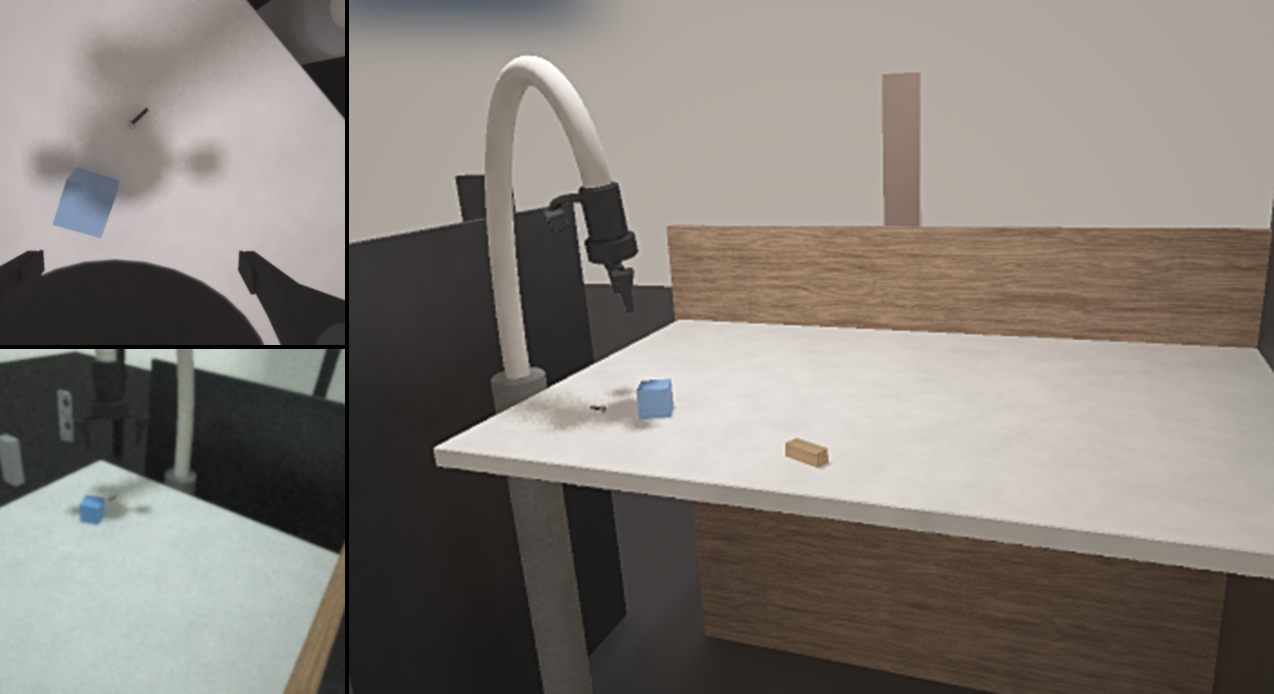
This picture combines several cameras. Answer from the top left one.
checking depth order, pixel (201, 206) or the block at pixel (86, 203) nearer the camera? The block at pixel (86, 203)
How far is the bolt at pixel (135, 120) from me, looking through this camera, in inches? 11.0 in
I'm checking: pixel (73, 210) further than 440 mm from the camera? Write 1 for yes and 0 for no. 0
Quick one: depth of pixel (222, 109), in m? 0.295 m
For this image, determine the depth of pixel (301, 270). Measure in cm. 36.3 cm
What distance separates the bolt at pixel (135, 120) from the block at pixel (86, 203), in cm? 9.4 cm
